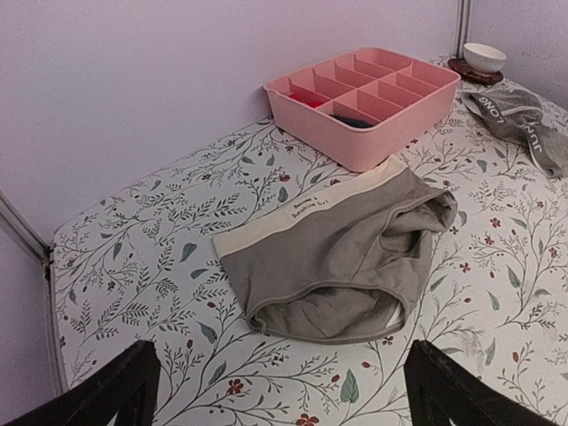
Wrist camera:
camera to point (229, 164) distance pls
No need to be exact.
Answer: 48 cm
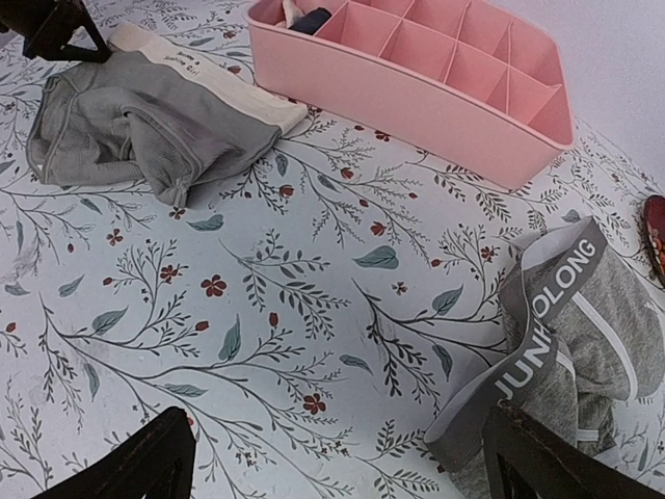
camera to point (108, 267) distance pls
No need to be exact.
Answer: 23 cm
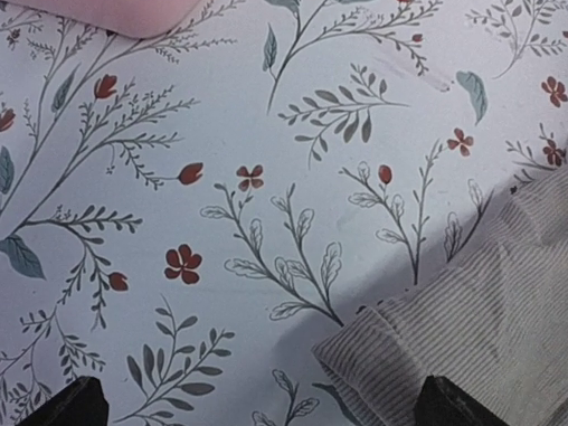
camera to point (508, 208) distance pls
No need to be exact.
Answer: 13 cm
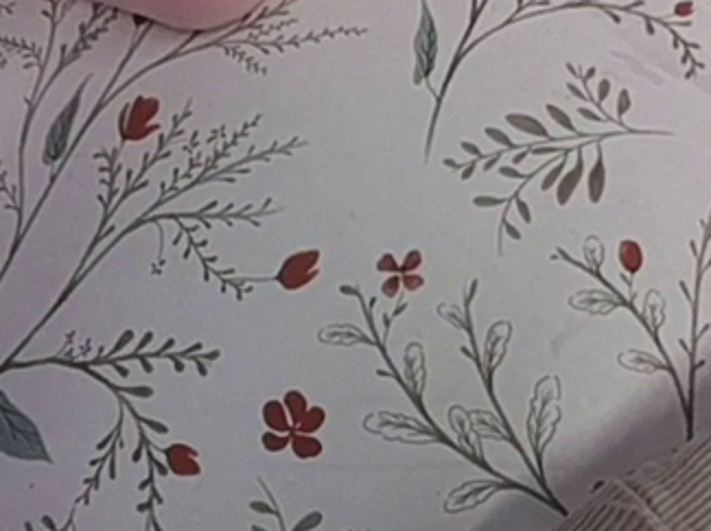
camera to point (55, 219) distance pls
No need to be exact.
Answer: 22 cm
